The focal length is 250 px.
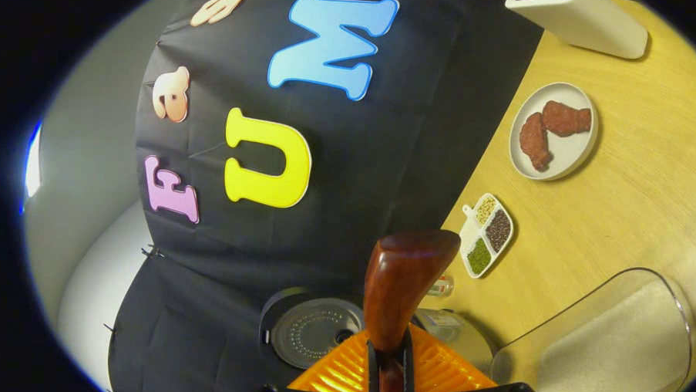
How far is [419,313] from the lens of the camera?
360mm

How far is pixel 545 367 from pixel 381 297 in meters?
0.334

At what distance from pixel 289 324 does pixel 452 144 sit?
63.2 centimetres

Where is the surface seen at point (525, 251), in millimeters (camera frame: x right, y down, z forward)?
(297, 102, 331)

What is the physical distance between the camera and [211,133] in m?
0.747

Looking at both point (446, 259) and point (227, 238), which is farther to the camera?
point (227, 238)

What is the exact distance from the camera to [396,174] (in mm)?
704

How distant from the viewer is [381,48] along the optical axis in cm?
54.3

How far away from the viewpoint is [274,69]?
61.6cm

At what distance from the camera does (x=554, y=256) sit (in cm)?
25.8

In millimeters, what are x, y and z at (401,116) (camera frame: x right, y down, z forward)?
(135, -244, 628)

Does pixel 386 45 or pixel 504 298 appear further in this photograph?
pixel 386 45

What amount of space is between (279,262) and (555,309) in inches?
35.62

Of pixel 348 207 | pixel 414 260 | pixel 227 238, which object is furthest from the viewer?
pixel 227 238

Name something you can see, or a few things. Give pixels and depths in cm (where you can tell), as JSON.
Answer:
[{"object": "spoon", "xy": [401, 286], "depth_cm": 8.2}, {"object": "cooker", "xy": [462, 336], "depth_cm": 28.5}, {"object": "holder", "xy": [578, 15]}, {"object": "plate", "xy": [553, 131], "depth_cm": 29.4}]

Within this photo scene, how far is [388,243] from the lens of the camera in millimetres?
86

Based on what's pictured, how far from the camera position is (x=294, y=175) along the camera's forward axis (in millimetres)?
738

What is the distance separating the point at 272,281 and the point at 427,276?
1.026 meters
